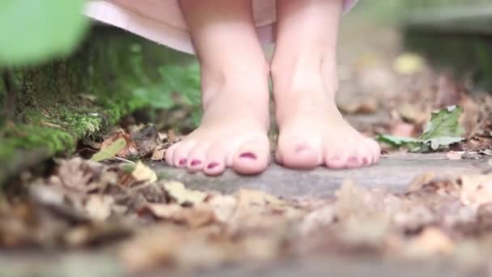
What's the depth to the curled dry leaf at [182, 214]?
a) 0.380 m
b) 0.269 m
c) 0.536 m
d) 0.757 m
d
